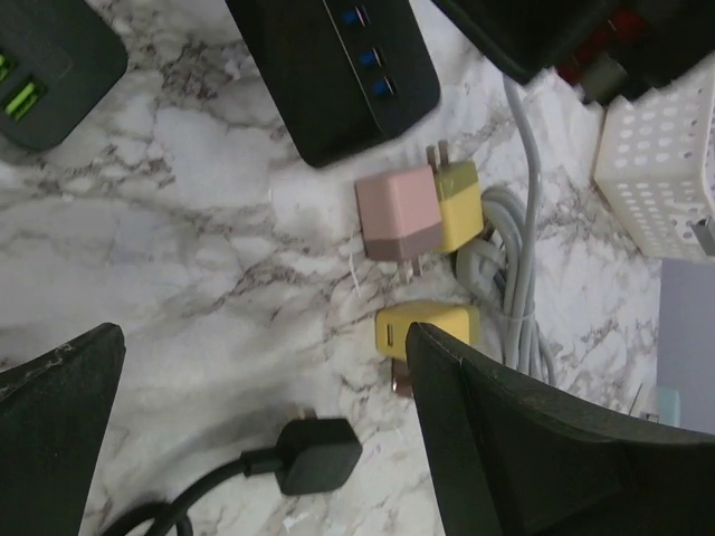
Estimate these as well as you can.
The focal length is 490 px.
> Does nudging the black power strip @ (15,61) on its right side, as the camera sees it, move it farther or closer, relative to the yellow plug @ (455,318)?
Farther
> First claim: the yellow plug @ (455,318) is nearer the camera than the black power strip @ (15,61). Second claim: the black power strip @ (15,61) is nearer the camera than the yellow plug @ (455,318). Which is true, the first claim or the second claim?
The second claim
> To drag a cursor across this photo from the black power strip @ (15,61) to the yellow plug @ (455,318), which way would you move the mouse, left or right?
Right
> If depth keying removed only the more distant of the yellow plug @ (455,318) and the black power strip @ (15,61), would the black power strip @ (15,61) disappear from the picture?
No
